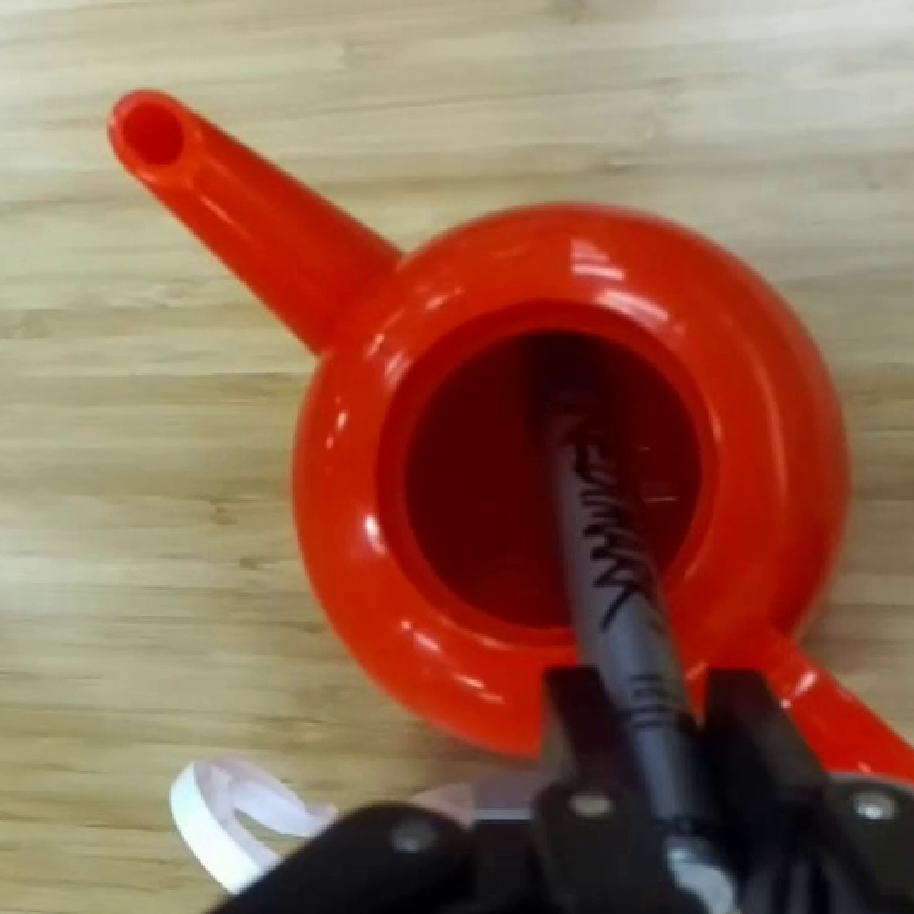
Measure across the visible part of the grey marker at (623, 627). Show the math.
Real size ≈ 1.3 cm
Edge pixels: (577, 639), (665, 617)
Apparent size = √((665 − 577)² + (639 − 617)²) = 91 px
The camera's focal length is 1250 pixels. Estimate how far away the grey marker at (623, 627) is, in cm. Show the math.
Distance from the camera = focal length × real size ÷ apparent size = 1250 × 1.3 ÷ 91 = 17.9 cm
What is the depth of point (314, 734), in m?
0.305
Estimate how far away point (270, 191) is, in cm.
19.9
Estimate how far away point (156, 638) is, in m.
0.314
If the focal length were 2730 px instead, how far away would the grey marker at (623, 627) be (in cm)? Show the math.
Distance from the camera = focal length × real size ÷ apparent size = 2730 × 1.3 ÷ 91 = 39.0 cm
